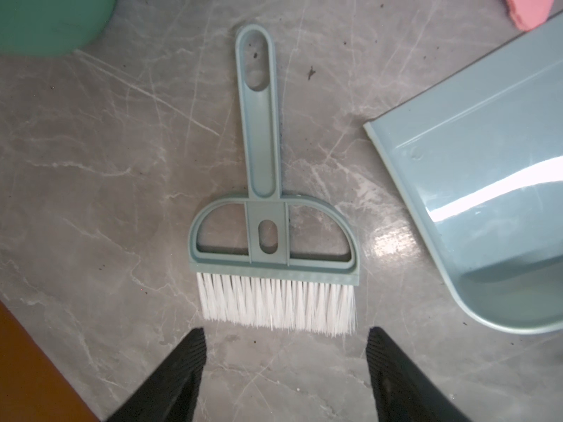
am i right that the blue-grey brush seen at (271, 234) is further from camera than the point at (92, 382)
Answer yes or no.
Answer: No.
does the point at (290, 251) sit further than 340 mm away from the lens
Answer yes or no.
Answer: No.
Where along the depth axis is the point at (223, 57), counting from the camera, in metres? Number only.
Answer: 0.122
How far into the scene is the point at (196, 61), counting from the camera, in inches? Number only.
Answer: 4.9
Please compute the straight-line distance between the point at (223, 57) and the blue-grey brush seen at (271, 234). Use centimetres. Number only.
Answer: 9.5
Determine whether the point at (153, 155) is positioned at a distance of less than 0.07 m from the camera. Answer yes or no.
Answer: No.
